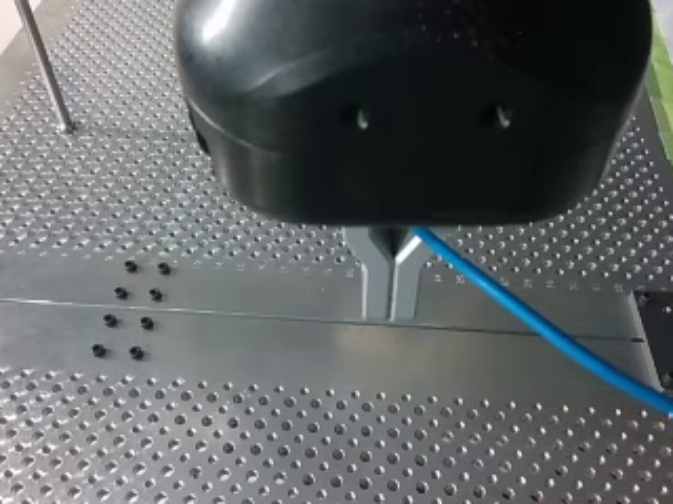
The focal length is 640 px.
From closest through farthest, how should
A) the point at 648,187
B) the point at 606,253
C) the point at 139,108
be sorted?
the point at 606,253 → the point at 648,187 → the point at 139,108

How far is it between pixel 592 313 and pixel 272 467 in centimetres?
30.1

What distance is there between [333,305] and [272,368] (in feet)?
0.27

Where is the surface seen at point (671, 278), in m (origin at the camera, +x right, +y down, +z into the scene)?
(0.304, 0.024, 0.579)

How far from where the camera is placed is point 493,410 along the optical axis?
1.597ft

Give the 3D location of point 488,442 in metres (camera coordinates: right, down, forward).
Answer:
(0.113, 0.141, 0.468)

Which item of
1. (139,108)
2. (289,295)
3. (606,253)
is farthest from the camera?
(139,108)

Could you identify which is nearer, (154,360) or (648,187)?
(154,360)

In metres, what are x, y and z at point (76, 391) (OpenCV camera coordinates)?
(-0.200, 0.108, 0.492)

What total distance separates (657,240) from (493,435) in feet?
0.91

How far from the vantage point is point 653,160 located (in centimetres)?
68.8

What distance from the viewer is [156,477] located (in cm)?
44.7

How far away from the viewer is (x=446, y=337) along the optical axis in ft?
1.75

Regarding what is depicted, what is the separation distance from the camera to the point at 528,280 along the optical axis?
0.57m

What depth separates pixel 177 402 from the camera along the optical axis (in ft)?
1.60

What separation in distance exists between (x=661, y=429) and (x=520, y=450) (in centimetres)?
11.3

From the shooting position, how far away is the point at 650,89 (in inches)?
30.76

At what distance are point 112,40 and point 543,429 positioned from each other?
698mm

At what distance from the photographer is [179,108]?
0.74 metres

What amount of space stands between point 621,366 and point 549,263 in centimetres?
11.5

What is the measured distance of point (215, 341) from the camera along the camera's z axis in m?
0.53

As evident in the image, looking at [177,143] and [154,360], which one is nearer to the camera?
[154,360]

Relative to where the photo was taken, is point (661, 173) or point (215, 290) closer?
point (215, 290)
